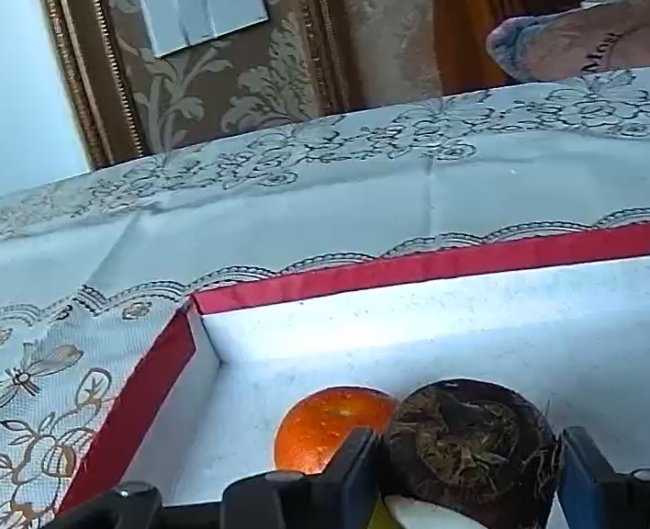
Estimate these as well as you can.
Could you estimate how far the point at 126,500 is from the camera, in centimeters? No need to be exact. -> 10 centimeters
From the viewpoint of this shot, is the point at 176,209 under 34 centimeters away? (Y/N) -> N
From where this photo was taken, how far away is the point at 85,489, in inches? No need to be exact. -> 8 inches
